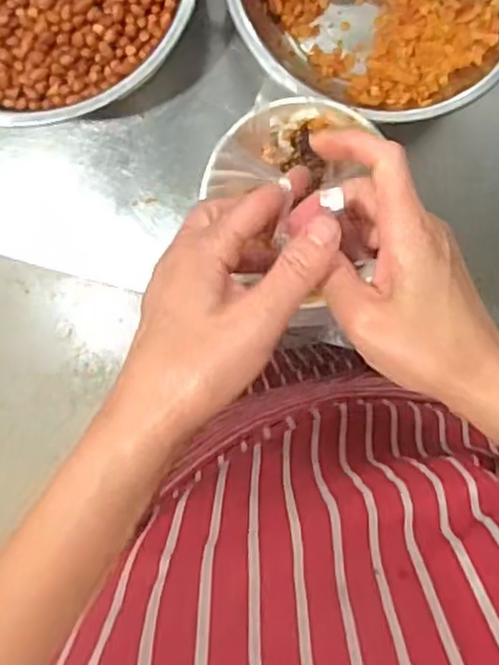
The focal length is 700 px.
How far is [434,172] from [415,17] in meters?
0.120

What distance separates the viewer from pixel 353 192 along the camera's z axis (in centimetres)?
34.2

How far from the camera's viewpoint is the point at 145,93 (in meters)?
0.562

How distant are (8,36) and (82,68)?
0.164 ft

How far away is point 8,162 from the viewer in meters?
0.510

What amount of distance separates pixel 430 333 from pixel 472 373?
2.6cm

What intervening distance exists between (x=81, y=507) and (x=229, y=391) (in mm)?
69

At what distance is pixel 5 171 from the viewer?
511 mm

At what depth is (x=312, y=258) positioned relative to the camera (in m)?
0.298

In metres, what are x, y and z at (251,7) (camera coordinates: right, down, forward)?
(0.001, -0.239, 0.478)

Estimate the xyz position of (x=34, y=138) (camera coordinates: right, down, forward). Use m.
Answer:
(-0.153, -0.144, 0.510)

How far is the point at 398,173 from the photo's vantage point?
0.306 metres

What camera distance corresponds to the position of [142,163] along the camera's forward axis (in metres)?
0.510

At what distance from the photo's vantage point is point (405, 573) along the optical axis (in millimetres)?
252

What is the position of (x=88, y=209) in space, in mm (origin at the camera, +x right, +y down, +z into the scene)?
(-115, -94, 517)

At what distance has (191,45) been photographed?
562 mm
